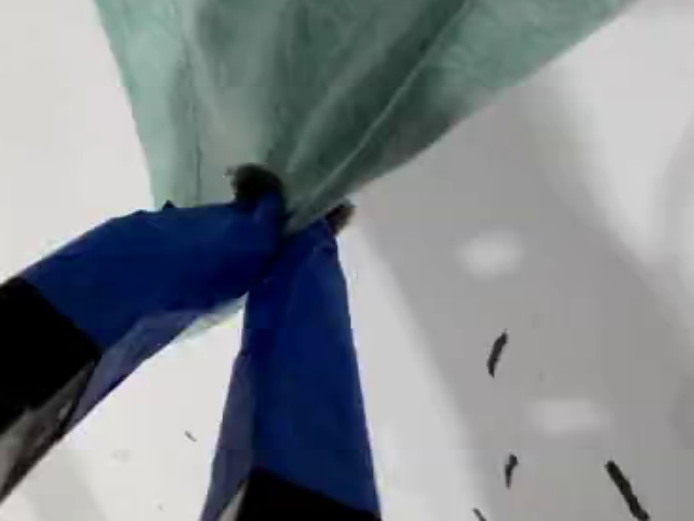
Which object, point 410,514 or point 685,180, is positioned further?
point 410,514

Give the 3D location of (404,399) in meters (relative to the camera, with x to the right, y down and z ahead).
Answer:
(0.014, 0.034, 0.231)

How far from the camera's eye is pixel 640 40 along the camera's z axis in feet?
0.567

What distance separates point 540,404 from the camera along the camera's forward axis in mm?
216

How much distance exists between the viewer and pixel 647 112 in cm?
17.8

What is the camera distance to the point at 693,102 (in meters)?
0.175

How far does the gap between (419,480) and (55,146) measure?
130mm

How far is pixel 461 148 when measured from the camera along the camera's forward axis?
196 mm

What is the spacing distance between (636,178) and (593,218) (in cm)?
1.2

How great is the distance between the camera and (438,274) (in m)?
0.211

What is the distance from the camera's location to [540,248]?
0.199m

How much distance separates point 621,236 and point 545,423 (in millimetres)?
51

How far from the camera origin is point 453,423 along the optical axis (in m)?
0.228

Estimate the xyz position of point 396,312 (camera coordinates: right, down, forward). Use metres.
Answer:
(0.012, 0.012, 0.221)

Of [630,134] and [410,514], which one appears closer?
[630,134]

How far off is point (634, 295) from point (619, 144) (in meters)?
0.033

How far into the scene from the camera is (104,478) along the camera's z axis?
0.295 meters

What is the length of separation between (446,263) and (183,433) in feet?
0.349

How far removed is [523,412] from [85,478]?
0.155 meters

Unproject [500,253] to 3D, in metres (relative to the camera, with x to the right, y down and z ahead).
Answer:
(0.033, -0.001, 0.203)
